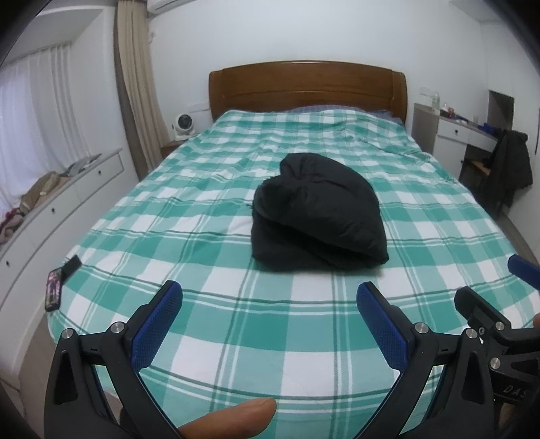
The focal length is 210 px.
[request] Estimate the camera's range to the green-and-white checked bed cover at (x=304, y=338).
A. 29.1 cm
B. 15.6 cm
C. 54.4 cm
D. 8.3 cm
[reply] A
[request] Depth of pixel (x=362, y=383) from the viewer?
A. 12.8 cm
B. 21.5 cm
[reply] B
[request] For this image, determine the depth of pixel (x=319, y=164).
A. 45.9 cm
B. 65.9 cm
[reply] A
